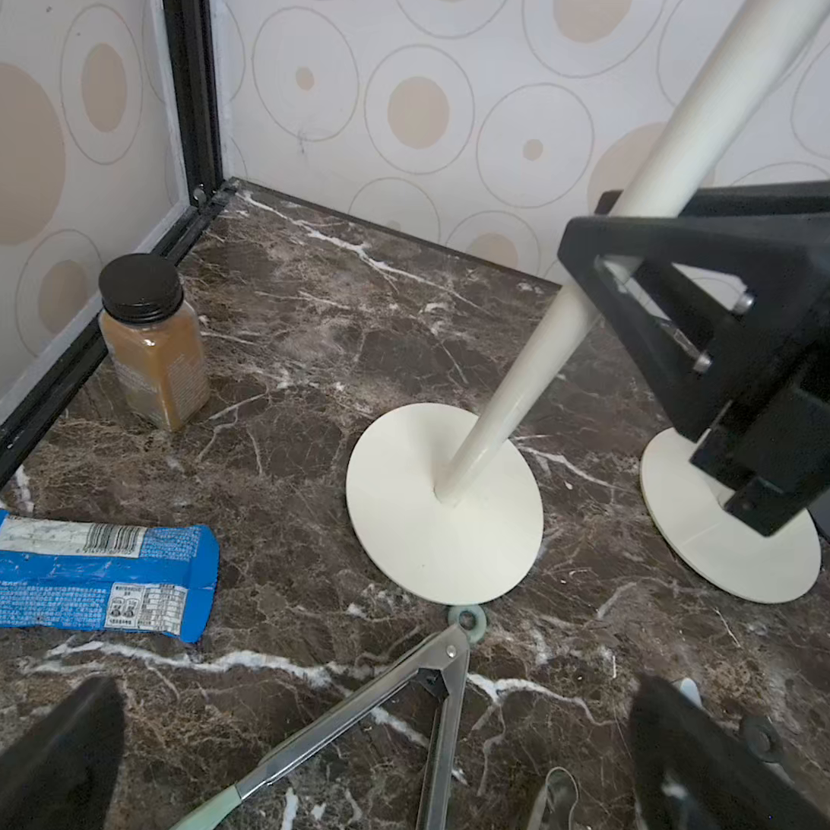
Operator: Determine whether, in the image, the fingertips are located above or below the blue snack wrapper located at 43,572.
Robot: below
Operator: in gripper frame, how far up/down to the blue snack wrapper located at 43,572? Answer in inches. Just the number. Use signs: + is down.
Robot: 4.3
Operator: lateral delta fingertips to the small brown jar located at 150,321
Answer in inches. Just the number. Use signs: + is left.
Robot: 4.9
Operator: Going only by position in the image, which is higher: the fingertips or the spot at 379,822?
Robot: the fingertips
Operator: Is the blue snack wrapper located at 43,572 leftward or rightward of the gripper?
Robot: left
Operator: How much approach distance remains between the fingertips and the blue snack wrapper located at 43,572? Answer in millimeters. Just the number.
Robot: 151
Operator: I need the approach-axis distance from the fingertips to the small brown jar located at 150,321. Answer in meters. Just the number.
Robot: 0.213
